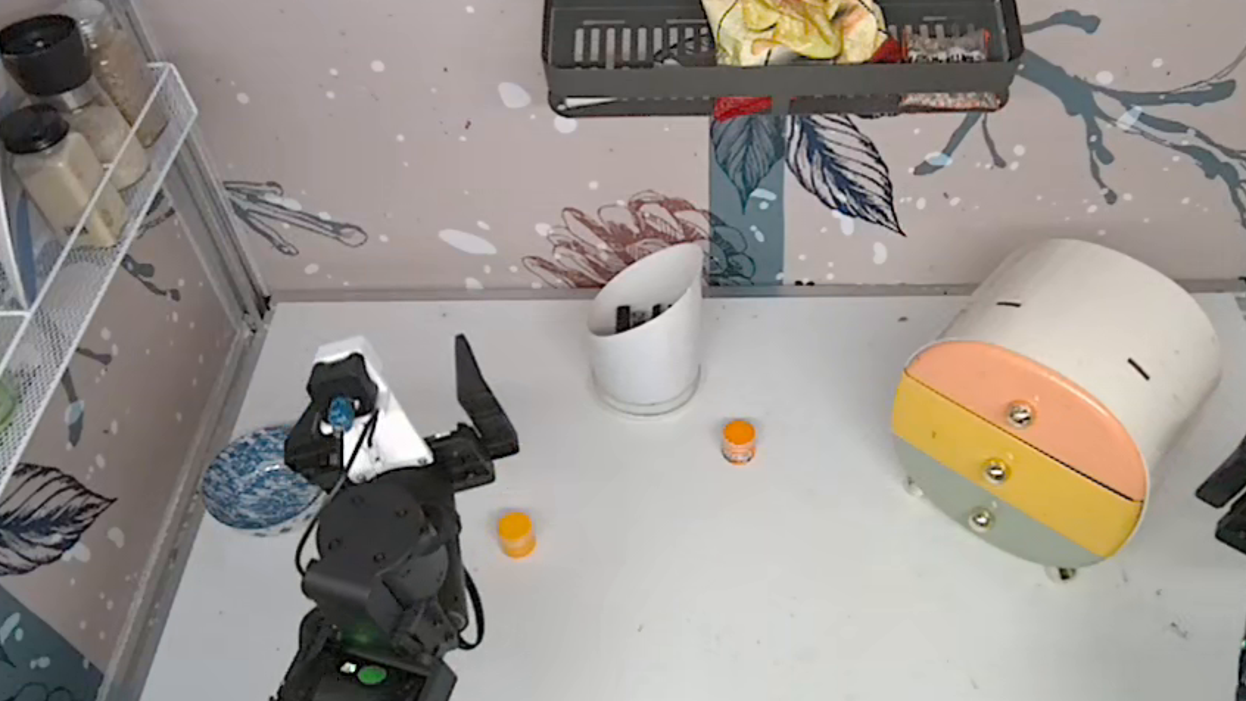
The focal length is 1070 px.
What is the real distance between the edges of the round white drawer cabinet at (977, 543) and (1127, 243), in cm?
29.3
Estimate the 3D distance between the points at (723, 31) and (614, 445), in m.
0.425
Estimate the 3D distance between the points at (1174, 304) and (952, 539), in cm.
29.1
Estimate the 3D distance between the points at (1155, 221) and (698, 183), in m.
0.525
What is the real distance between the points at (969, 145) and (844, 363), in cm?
27.2
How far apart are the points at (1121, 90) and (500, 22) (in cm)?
63.5
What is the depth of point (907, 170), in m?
1.180
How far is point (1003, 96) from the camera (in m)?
0.920
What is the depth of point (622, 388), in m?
1.086
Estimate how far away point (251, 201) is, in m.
1.173
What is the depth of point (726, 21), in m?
0.884
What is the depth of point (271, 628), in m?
0.969
